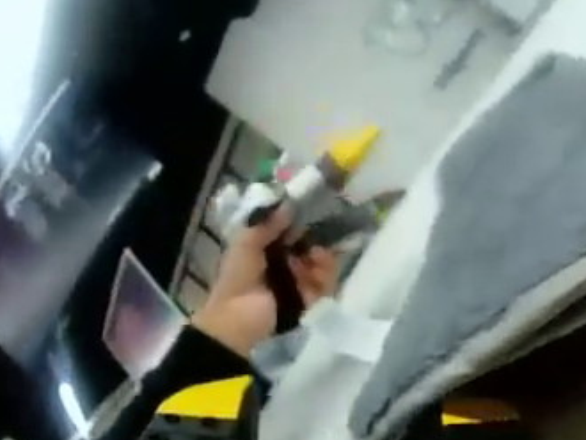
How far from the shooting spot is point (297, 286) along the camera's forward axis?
1.078ft

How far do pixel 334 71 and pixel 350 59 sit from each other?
0.646 feet

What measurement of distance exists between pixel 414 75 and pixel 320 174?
3.04 m

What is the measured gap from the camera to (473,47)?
8.397 ft

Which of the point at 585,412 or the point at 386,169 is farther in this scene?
the point at 386,169

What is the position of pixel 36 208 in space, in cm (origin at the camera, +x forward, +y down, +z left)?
(70.5, -2.3, 57.8)

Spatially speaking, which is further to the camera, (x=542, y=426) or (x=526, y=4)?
(x=526, y=4)

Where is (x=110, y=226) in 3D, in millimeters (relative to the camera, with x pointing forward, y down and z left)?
(691, 13, 363)

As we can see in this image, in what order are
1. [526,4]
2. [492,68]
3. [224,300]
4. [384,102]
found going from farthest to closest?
[384,102] > [492,68] > [526,4] > [224,300]

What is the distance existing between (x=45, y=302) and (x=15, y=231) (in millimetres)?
182

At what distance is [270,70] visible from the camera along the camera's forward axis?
353.0 cm

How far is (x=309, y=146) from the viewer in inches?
145.98

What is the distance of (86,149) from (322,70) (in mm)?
2962

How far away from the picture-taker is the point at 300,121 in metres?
3.64

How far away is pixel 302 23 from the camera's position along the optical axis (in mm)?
3165

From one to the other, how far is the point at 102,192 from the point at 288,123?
3.17 m

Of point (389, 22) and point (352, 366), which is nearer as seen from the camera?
point (352, 366)

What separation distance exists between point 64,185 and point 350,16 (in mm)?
2986

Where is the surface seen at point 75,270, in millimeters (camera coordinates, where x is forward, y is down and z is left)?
(695, 106, 459)

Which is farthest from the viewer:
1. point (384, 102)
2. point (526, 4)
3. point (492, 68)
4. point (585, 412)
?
point (384, 102)

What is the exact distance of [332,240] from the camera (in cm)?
34.5

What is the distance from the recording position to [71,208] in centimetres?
69.6

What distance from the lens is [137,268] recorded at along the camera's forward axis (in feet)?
2.18
